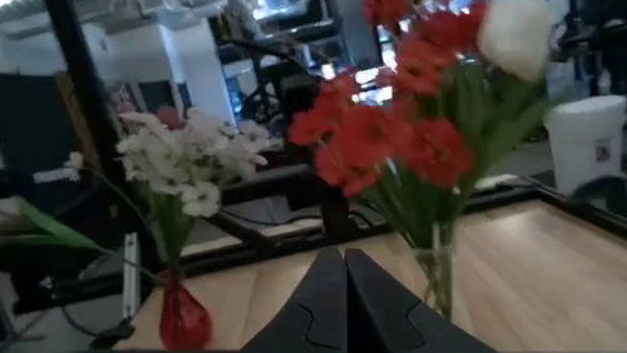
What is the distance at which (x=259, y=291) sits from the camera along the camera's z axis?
2.098ft

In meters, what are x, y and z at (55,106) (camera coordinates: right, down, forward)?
(-2.157, -0.585, 3.411)

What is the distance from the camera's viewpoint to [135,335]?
0.587 metres

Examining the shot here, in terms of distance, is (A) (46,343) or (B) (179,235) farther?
(A) (46,343)

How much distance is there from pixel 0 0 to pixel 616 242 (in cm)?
542.9

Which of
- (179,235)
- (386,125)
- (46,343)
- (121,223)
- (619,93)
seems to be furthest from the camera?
(619,93)

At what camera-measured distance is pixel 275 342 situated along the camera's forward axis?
0.195 ft

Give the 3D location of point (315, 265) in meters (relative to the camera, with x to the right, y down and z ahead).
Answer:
(0.000, 0.020, 0.092)

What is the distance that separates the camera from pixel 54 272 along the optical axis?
792mm

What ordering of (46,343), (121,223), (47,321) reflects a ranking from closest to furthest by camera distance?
(121,223) < (46,343) < (47,321)

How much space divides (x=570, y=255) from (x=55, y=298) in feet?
2.846

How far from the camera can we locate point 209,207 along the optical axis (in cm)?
38.6

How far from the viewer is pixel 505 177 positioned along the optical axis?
86.8 centimetres

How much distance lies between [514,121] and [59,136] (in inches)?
152.00

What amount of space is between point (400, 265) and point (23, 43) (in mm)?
5385

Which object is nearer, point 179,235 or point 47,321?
point 179,235

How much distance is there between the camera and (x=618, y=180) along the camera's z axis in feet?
2.130

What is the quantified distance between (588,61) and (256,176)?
14.379ft

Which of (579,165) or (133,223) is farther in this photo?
(579,165)

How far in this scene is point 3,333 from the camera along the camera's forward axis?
254.1cm

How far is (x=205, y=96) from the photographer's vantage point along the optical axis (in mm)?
5604

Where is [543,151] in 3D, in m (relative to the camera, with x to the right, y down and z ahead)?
(2.092, -0.229, 3.804)

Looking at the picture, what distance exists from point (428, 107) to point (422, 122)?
16 mm
